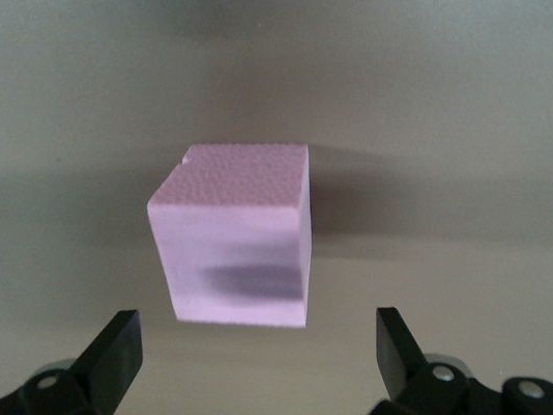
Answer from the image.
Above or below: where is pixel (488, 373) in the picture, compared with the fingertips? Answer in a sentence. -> In the picture, pixel (488, 373) is below the fingertips.
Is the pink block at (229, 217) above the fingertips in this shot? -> Yes.
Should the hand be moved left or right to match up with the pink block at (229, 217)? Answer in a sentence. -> Horizontally, the pink block at (229, 217) is offset from the gripper to the left.
